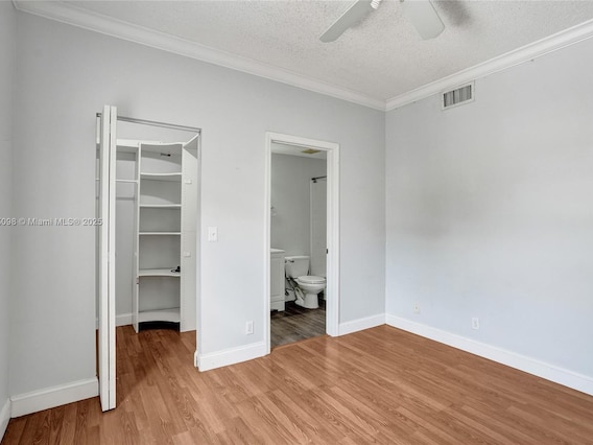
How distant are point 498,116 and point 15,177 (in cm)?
387

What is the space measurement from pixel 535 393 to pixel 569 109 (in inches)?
87.6

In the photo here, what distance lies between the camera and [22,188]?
2.12 metres

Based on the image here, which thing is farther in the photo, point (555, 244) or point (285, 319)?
point (285, 319)

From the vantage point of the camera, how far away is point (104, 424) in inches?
78.6

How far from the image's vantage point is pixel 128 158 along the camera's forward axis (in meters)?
3.90

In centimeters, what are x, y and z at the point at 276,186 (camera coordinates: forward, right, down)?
(543, -35, -62)

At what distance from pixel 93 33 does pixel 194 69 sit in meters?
0.73

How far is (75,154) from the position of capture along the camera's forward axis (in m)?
2.26

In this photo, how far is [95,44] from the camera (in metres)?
2.33

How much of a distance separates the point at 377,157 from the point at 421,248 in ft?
4.08

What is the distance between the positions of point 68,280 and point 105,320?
1.41ft

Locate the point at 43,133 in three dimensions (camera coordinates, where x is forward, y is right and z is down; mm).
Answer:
(2173, -1723, -609)

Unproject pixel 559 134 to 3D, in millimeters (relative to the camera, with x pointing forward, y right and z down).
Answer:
(2503, 2134, -717)

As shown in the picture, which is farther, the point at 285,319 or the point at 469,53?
the point at 285,319

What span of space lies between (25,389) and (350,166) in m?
3.38

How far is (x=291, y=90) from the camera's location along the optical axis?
3232 mm

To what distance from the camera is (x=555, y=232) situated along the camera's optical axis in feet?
8.25

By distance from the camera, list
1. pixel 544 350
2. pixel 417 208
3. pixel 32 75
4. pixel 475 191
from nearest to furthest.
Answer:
pixel 32 75 < pixel 544 350 < pixel 475 191 < pixel 417 208

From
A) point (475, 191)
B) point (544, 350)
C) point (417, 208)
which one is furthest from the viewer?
point (417, 208)

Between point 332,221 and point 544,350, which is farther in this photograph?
point 332,221

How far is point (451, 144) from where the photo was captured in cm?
328

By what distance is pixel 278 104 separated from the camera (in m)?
3.14
